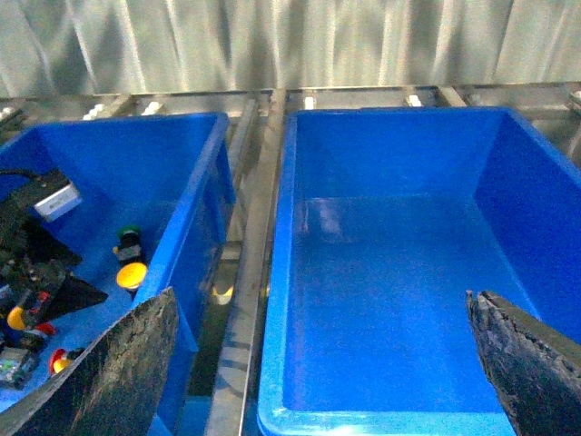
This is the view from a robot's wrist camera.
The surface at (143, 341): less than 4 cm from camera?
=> nope
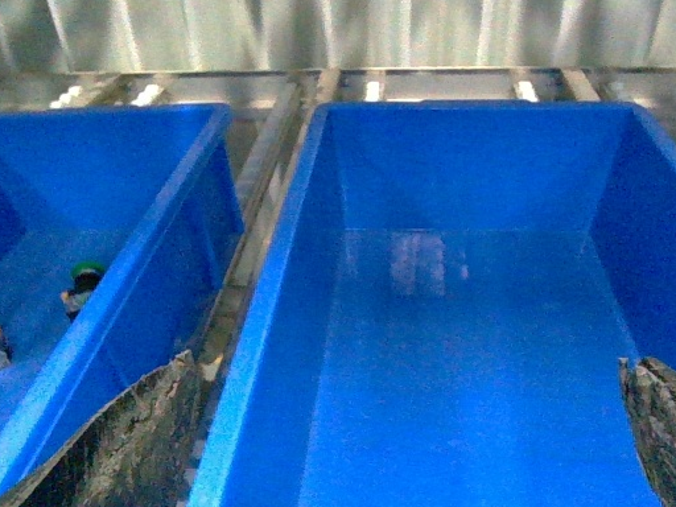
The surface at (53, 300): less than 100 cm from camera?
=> yep
